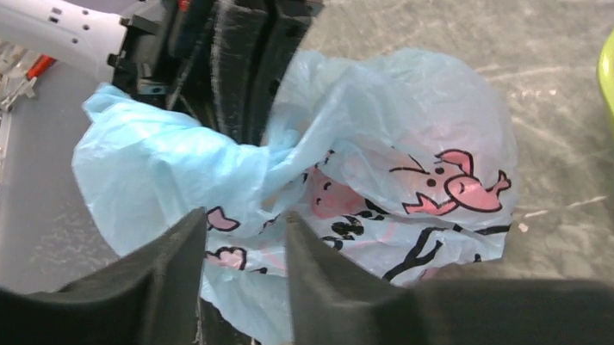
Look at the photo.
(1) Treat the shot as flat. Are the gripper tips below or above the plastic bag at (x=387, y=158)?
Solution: The gripper tips appear below the plastic bag at (x=387, y=158) in the shot.
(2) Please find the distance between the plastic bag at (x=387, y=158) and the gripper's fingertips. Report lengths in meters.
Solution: The gap is 0.126 m.
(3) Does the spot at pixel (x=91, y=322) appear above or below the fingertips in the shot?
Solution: In the shot, the spot at pixel (x=91, y=322) is below the fingertips.
